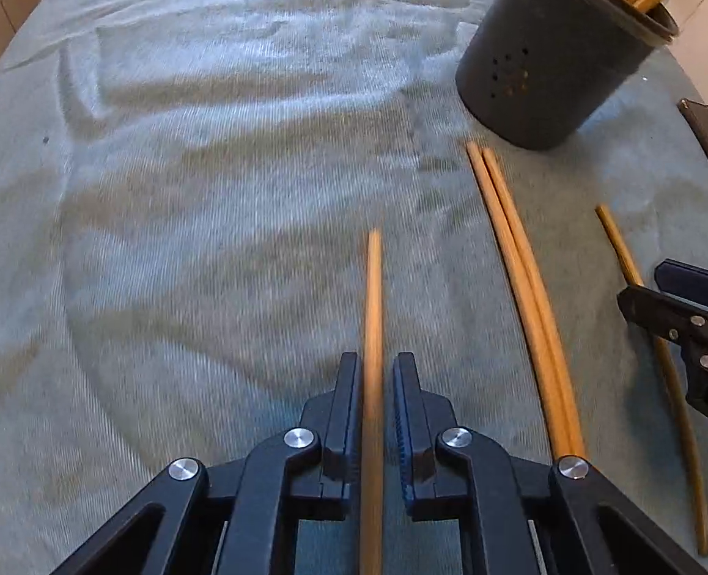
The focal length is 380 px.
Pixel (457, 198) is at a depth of 15.6 centimetres.
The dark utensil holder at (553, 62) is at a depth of 11.9 centimetres.
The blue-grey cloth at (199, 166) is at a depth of 14.5 centimetres.
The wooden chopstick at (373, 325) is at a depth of 13.4 centimetres.
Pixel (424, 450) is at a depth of 7.2 centimetres.
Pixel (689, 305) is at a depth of 11.5 centimetres.
